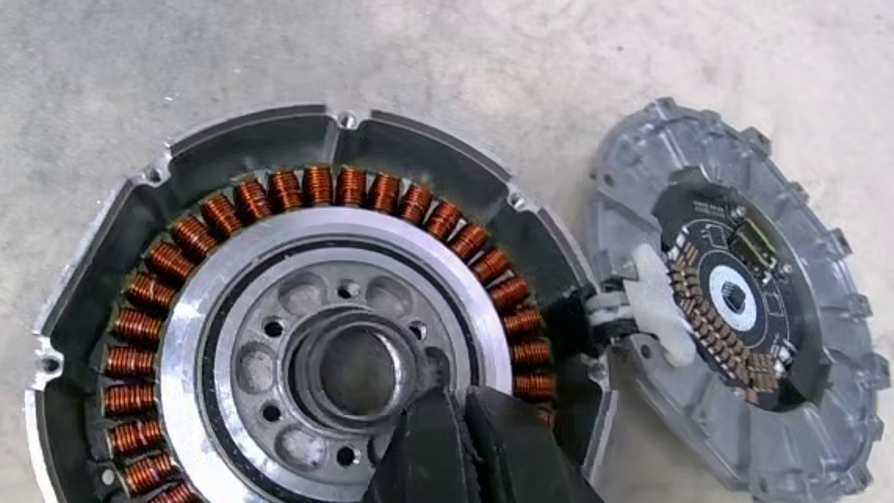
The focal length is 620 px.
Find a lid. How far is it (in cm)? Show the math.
Location: (711, 253)
Endpoints: (610, 132), (866, 485)
Span in the image = sqrt((866 - 610)**2 + (485 - 132)**2) = 436 px
Real span ~ 8.3 cm
Distance = focal length * real span / span in the image = 620 * 8.3 / 436 = 11.8 cm
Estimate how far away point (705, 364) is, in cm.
10.8
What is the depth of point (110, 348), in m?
0.092
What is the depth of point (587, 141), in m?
0.139
